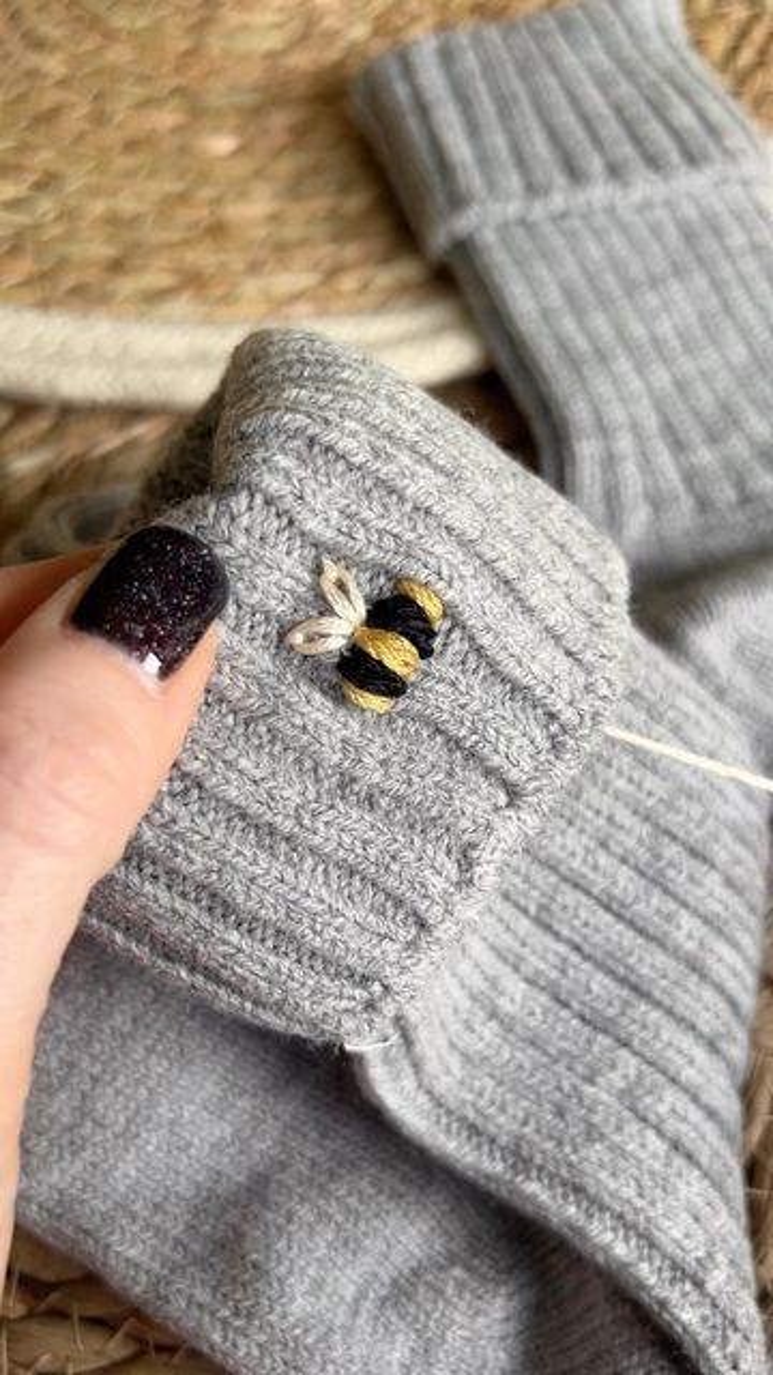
I want to know how far the ribbed knit cuff seen at (318,776) is from the camera. 23.1 cm.
